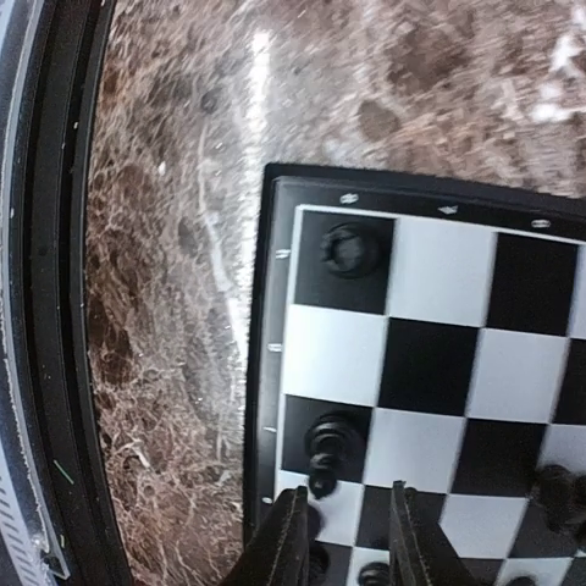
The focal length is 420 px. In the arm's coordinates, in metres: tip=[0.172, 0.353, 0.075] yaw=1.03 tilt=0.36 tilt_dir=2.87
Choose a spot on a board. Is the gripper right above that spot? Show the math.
Board: at (525, 330)
Where the gripper would land: (362, 431)
Offset right in the picture ≈ 0.054 m
Offset up in the picture ≈ 0.036 m
Picture right, in the arm's axes = (cos(yaw), sin(yaw)) = (cos(1.03), sin(1.03)) = (0.515, 0.857)
Picture up, in the arm's axes = (-sin(yaw), cos(yaw)) = (-0.857, 0.515)
Move = offset right × picture right + offset up × picture up = 0.054 × (0.515, 0.857) + 0.036 × (-0.857, 0.515) = (-0.003, 0.065) m
New position = tip + move = (0.172, 0.353) + (-0.003, 0.065) = (0.169, 0.418) m
Length of the move = √((-0.003)² + 0.065²) = 0.065 m
Lined up (within 0.02 m)? 0.065 ≥ 0.02, so no
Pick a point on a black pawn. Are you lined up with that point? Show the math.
Black pawn: at (349, 244)
Where the gripper would land: (362, 431)
Offset right in the picture ≈ -0.003 m
Offset up in the picture ≈ 0.063 m
Picture right, in the arm's axes = (cos(yaw), sin(yaw)) = (cos(1.03), sin(1.03)) = (0.515, 0.857)
Picture up, in the arm's axes = (-sin(yaw), cos(yaw)) = (-0.857, 0.515)
Move = offset right × picture right + offset up × picture up = -0.003 × (0.515, 0.857) + 0.063 × (-0.857, 0.515) = (-0.056, 0.030) m
New position = tip + move = (0.172, 0.353) + (-0.056, 0.030) = (0.116, 0.383) m
Length of the move = √((-0.056)² + 0.030²) = 0.064 m
Lined up (within 0.02 m)? 0.064 ≥ 0.02, so no
